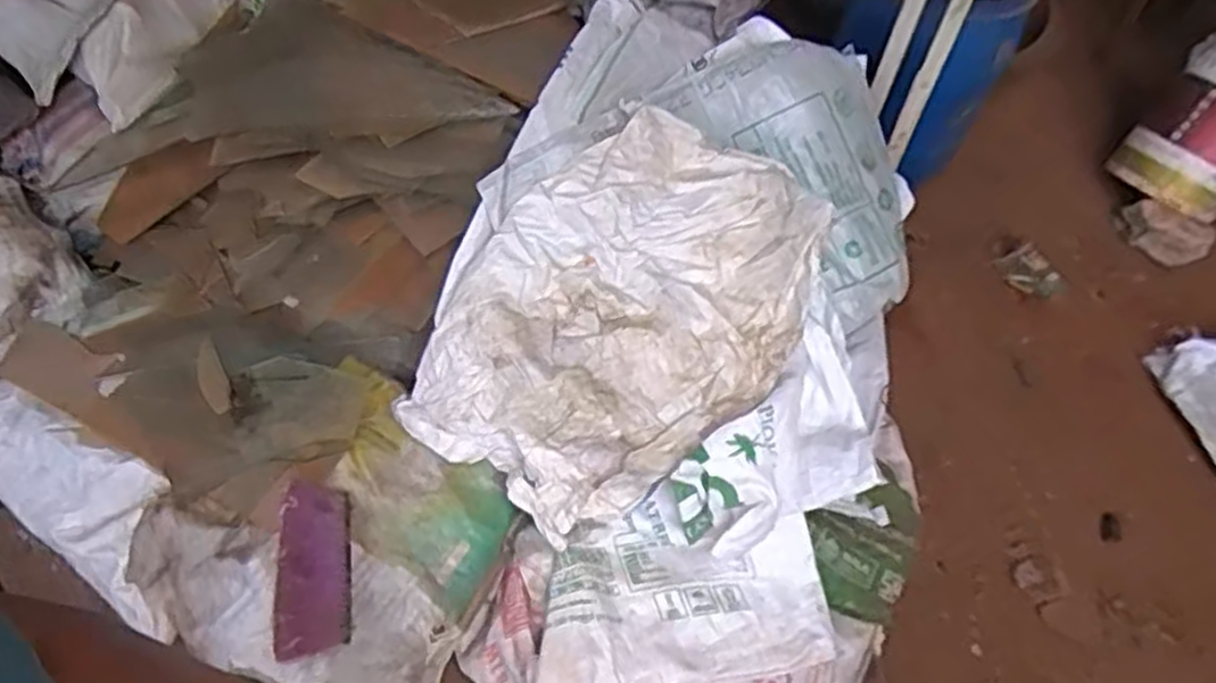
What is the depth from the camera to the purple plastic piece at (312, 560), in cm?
124.2
